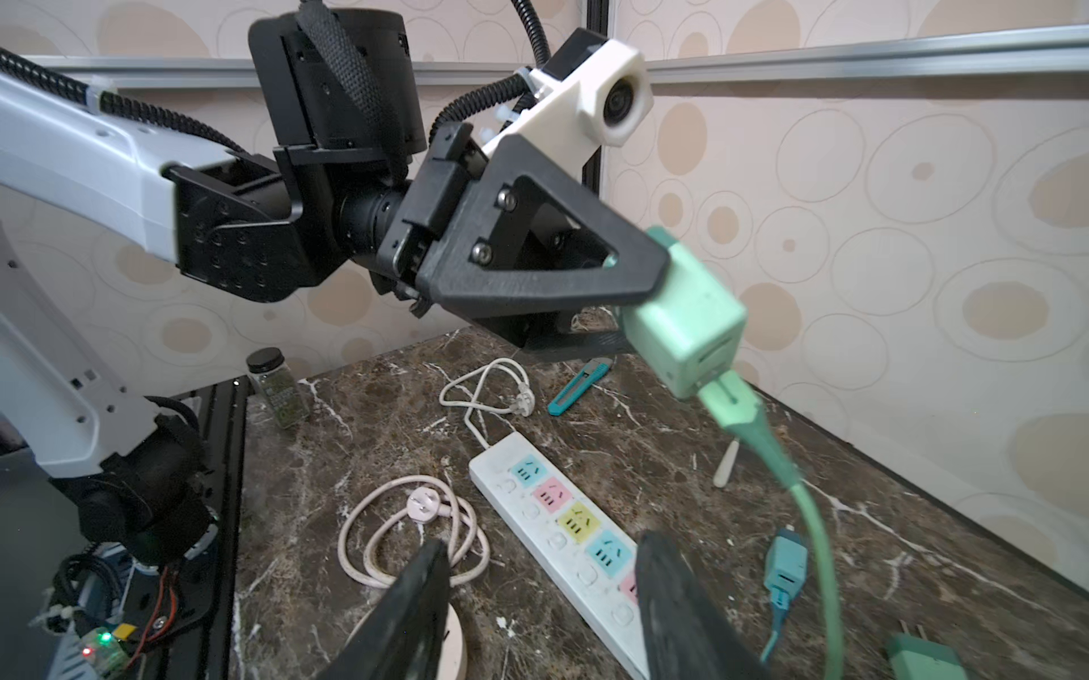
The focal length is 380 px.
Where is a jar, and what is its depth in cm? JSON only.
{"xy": [277, 386], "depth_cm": 53.5}
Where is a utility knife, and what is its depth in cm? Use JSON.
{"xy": [580, 386], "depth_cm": 61.5}
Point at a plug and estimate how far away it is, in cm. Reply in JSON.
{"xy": [684, 321], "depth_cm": 11.4}
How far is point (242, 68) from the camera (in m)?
0.491
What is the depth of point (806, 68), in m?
0.452
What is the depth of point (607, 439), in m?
0.536
